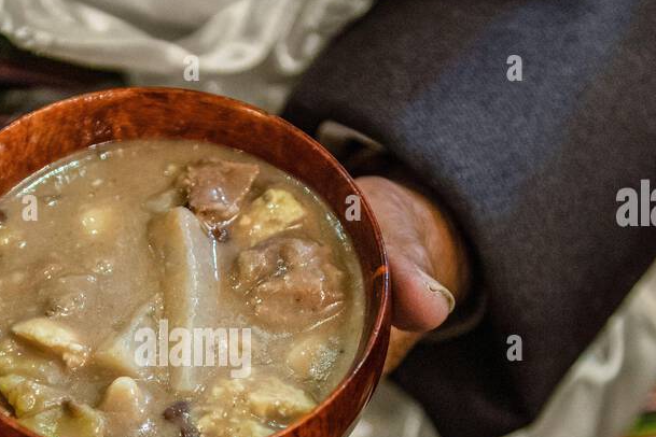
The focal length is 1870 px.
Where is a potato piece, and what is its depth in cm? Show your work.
Pixel: (186, 281)
Edges: (180, 207), (193, 391)
Size in the image = sqrt((193 - 180)^2 + (391 - 207)^2) = 184 px
True size: about 5.4 cm
Depth = focal length * true size / size in the image = 1870 * 5.4 / 184 = 54.9 cm
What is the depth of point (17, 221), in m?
0.553
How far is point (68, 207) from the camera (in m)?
0.557
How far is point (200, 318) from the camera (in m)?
0.541
